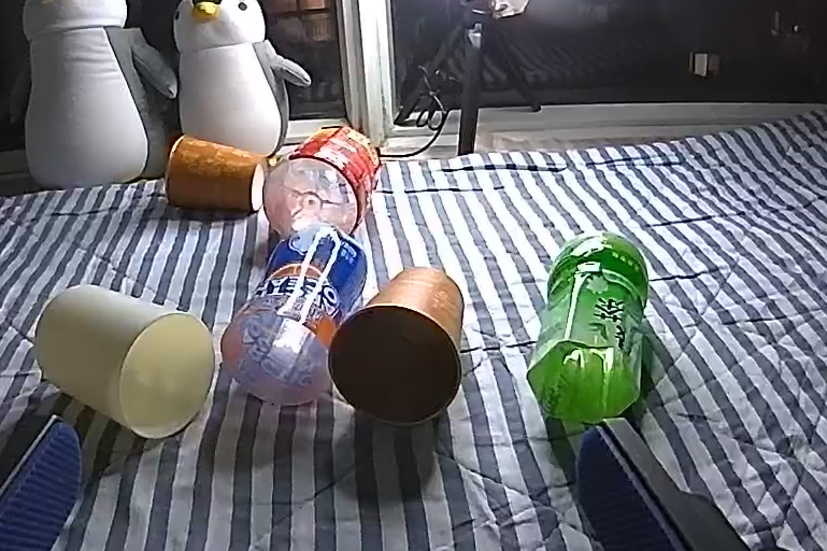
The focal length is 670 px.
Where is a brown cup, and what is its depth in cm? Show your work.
Position in the image: (397, 348)
Edges: (333, 343), (458, 347)
Apparent size = sqrt((458 - 333)^2 + (347 - 343)^2) = 125 px
True size ≈ 6.8 cm
Distance from the camera = focal length * true size / apparent size = 670 * 6.8 / 125 = 36.4 cm
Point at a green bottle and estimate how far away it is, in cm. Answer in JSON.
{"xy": [582, 372], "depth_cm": 32.5}
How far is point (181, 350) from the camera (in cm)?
36.7
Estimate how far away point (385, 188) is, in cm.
65.6
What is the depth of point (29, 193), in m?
0.775
